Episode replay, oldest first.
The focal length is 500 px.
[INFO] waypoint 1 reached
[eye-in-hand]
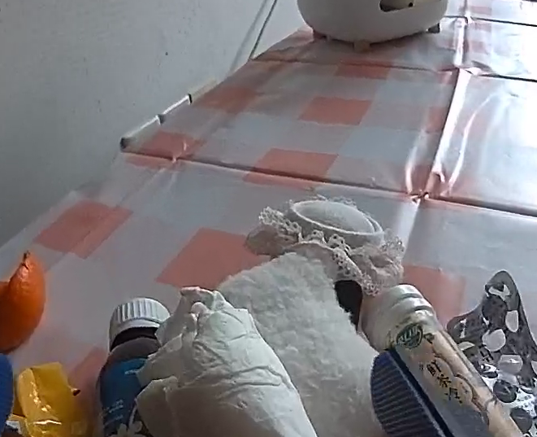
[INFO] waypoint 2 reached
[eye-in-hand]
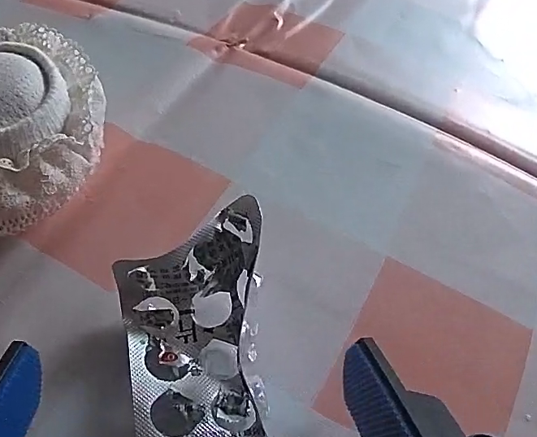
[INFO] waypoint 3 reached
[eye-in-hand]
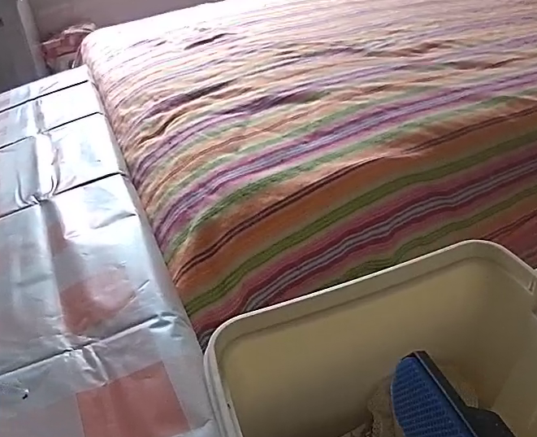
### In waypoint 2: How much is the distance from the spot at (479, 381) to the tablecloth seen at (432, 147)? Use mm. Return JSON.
{"answer_mm": 92}

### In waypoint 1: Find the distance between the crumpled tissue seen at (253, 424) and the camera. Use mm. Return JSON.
{"answer_mm": 126}

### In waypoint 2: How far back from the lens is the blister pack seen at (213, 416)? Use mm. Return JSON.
{"answer_mm": 117}

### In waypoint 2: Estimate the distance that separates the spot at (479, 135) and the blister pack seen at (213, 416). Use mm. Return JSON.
{"answer_mm": 153}

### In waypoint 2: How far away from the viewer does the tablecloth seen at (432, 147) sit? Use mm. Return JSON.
{"answer_mm": 187}

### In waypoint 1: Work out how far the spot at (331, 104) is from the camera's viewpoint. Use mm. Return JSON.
{"answer_mm": 456}

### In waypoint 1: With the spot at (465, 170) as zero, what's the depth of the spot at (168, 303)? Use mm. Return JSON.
{"answer_mm": -76}

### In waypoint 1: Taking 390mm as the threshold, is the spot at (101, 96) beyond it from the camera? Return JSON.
{"answer": true}

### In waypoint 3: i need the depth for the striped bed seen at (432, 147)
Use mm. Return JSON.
{"answer_mm": 473}

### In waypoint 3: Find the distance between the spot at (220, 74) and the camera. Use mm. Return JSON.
{"answer_mm": 759}

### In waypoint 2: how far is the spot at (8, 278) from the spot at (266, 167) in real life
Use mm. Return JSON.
{"answer_mm": 94}

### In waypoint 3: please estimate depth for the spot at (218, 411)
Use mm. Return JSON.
{"answer_mm": 244}

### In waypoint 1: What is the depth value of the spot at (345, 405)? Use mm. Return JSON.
{"answer_mm": 156}

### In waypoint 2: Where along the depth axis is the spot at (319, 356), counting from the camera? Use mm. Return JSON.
{"answer_mm": 134}

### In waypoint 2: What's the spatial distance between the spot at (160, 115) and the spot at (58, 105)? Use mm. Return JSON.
{"answer_mm": 51}

